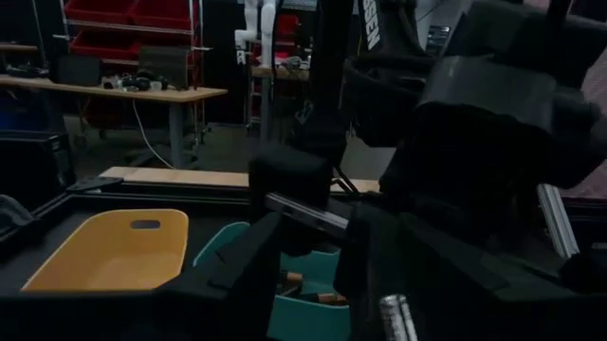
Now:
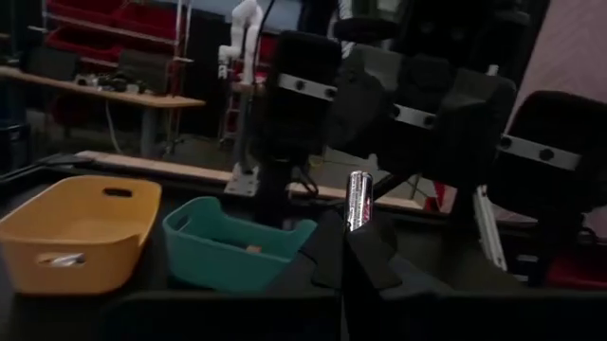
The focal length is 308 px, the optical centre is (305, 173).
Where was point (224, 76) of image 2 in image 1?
[243, 61]
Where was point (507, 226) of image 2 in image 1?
[578, 210]
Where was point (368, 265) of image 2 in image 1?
on the gripper
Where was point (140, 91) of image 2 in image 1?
[163, 87]
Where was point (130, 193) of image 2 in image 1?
[157, 224]
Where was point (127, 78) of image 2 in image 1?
[149, 75]
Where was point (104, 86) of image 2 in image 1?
[129, 87]
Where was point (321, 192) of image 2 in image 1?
[359, 190]
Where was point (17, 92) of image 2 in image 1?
[53, 101]
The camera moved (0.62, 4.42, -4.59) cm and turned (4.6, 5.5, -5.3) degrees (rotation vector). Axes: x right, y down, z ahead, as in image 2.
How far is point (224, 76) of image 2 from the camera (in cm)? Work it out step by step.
Match in image 1: (243, 61)
Lens distortion: small
With the camera's turn undone = (243, 61) rotated by (-4.6, -5.5, 5.3) degrees = (223, 80)
Parallax in y = 80 - 76 = 4 px, too small to triangulate
Depth by eye ≈ 248.4 cm
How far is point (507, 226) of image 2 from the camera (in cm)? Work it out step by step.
Match in image 1: (578, 210)
Lens distortion: small
With the camera's turn undone = (578, 210) rotated by (-4.6, -5.5, 5.3) degrees = (528, 254)
Parallax in y = 254 - 226 = 28 px
Pixels from centre = 254 - 173 = 81 px
Depth = (focal length × move down - pixels from centre × move ahead) / parallax = (308 × 4.42 - 81 × (-4.59)) / 28 = (1361.36 - (-371.79)) / 28 = 1733.15 / 28 = 61.9 cm
